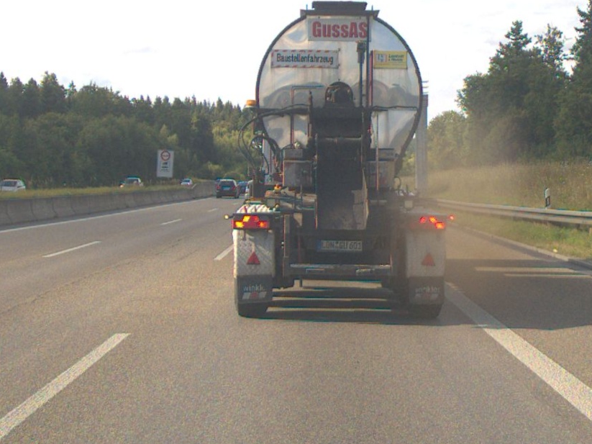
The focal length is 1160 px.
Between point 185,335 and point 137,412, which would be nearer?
point 137,412

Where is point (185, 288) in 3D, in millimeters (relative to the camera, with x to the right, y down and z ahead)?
(-1582, 915, 16876)

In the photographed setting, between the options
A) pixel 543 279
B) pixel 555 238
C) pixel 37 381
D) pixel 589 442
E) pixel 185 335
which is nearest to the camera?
pixel 589 442

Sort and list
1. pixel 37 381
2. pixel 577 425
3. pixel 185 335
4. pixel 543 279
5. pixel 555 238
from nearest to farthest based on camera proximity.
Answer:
pixel 577 425, pixel 37 381, pixel 185 335, pixel 543 279, pixel 555 238

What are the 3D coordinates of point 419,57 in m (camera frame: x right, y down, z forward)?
(1.43, -1.83, 13.45)

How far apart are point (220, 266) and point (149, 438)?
1409cm

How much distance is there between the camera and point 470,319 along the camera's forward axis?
1325cm

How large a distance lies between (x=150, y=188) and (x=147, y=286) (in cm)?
5908

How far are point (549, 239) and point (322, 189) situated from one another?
1692cm

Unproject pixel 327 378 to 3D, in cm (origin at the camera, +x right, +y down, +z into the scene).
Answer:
(26, 118, 930)

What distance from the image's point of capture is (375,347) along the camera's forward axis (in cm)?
1097

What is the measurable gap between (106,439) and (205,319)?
607 centimetres

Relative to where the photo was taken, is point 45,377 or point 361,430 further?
point 45,377

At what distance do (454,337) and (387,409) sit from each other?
12.9 ft

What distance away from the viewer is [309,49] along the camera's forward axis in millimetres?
13703

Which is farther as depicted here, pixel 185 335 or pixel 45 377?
pixel 185 335

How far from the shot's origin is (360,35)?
44.8 ft

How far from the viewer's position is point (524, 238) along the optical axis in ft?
101

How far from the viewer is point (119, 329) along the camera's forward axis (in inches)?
485

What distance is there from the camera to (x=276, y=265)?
13040mm

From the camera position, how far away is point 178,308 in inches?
562

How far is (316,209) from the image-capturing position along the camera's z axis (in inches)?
514

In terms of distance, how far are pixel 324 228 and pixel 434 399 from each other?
470cm
